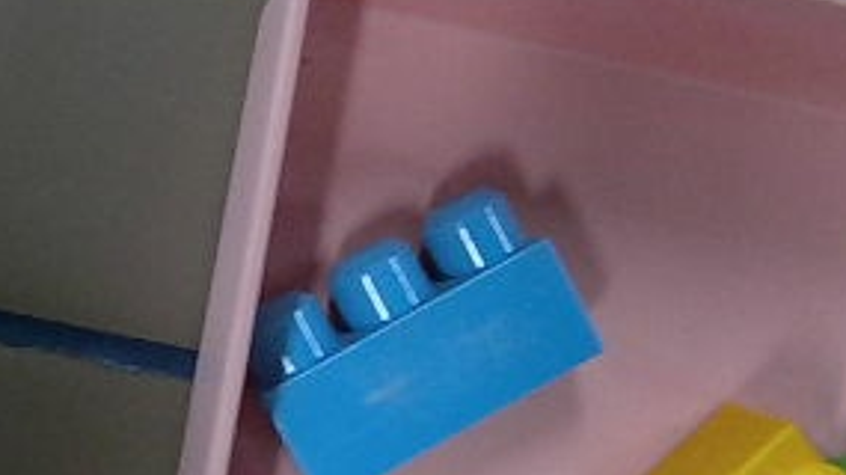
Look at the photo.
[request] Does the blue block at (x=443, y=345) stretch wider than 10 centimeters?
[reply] No.
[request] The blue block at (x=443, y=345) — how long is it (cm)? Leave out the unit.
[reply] 9.6
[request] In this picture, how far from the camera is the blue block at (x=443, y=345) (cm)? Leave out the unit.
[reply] 40.5
